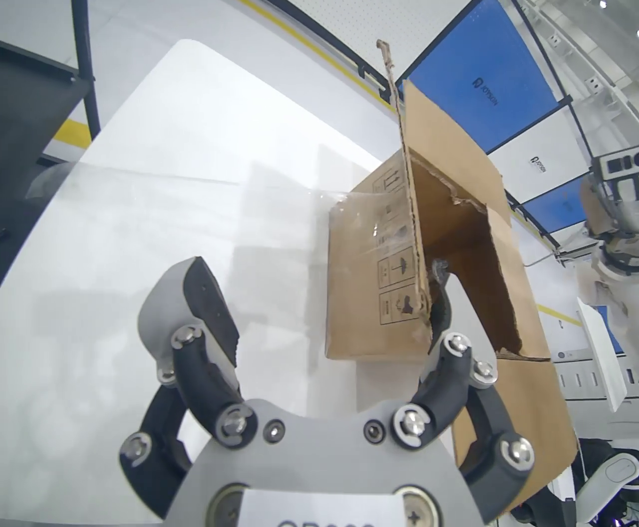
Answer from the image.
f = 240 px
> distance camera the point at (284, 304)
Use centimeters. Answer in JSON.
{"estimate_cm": 30.9}
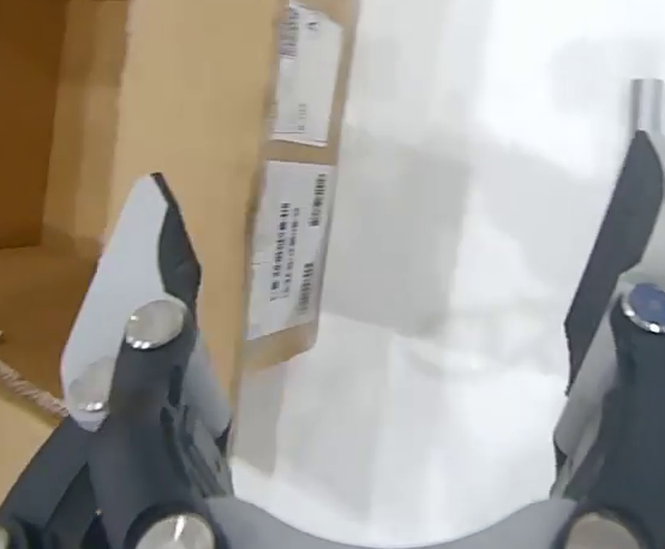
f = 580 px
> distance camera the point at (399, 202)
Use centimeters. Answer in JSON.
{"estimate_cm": 34.5}
